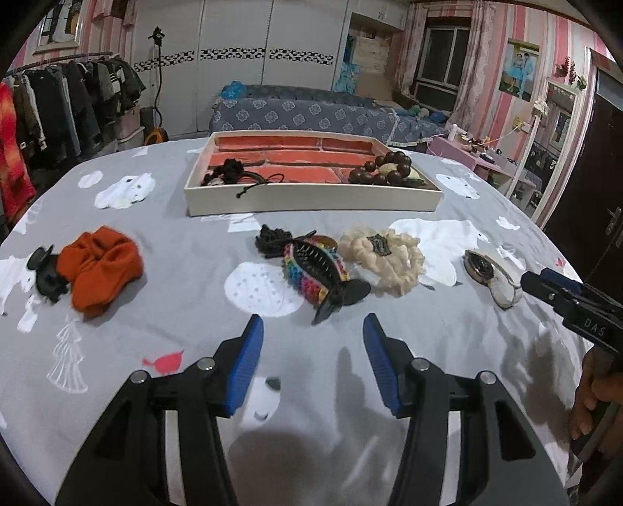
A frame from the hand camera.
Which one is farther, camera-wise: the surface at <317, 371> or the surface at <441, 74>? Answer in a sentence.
It's the surface at <441, 74>.
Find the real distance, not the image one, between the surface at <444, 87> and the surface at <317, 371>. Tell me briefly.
approx 3.48 m
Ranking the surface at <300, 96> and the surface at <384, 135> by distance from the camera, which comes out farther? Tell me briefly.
The surface at <300, 96>, by depth.
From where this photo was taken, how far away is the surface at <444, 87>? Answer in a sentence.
I'd say 2.17 m.
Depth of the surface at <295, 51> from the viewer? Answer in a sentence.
It's roughly 2.37 m from the lens.
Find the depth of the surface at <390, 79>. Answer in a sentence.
The surface at <390, 79> sits about 2.84 m away.
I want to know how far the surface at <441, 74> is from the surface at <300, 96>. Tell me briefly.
Around 1.95 m, point to point.
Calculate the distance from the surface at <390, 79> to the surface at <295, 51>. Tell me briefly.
About 1.52 m.
